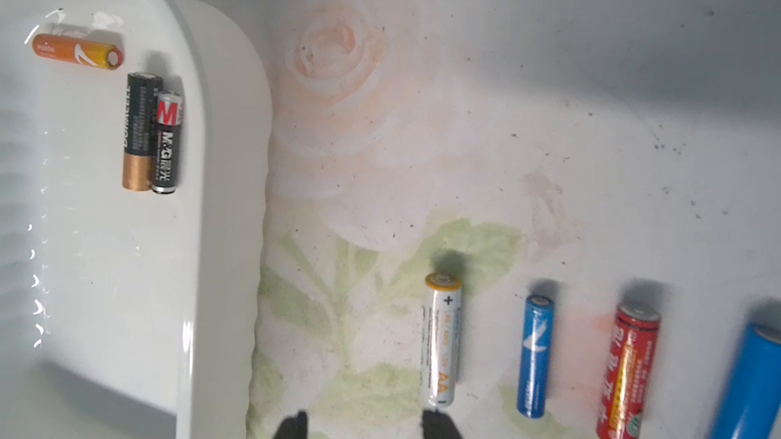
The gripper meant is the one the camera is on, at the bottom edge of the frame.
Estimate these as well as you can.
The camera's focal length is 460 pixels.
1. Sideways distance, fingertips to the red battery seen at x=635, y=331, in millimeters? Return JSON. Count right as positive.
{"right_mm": 95}
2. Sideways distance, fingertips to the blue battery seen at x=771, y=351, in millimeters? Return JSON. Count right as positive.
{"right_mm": 131}
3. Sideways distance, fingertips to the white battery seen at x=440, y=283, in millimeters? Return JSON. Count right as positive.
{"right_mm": 33}
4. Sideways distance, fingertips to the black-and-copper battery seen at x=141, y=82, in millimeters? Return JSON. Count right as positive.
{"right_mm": -92}
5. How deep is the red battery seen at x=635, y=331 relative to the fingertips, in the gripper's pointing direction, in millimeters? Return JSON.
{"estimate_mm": 55}
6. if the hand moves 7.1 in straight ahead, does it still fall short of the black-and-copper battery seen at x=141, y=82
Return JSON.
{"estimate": false}
